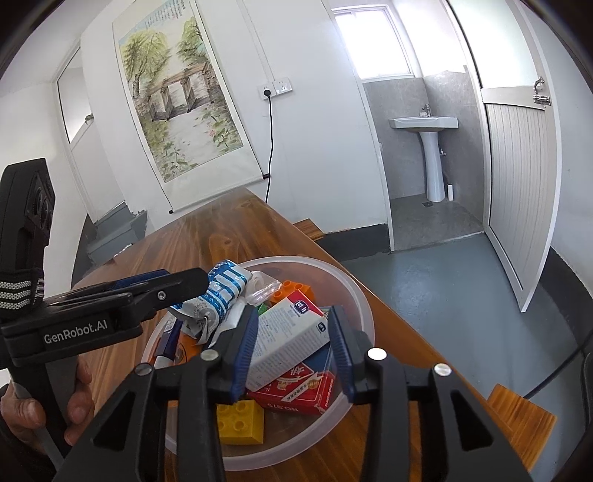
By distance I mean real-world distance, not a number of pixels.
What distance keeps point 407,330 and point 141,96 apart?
1.788 meters

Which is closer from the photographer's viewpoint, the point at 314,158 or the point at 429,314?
the point at 429,314

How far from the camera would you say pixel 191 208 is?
144.7 centimetres

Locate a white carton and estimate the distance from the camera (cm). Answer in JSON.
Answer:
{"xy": [285, 341], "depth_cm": 14.1}

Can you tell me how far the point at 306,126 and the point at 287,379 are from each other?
121.1cm

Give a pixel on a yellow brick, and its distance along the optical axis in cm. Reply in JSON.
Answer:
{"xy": [238, 421], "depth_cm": 12.1}

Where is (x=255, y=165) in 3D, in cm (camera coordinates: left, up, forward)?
(20.4, 50.8, 123.4)

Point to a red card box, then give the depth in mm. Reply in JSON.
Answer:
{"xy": [300, 389], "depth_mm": 133}

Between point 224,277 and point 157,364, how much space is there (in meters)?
0.105

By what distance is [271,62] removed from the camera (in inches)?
35.34

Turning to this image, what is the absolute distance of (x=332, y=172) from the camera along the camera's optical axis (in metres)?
1.204

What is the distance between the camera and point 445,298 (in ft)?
3.239

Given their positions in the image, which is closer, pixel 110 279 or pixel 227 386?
pixel 227 386

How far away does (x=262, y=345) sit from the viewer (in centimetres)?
14.7

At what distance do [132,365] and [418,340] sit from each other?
332 millimetres

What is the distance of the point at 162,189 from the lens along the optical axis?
139.1cm

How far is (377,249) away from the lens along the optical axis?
1.452m

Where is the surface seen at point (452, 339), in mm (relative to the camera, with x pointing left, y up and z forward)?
(-724, -387, 789)

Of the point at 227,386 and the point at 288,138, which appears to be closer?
the point at 227,386

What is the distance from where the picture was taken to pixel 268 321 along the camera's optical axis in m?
0.166
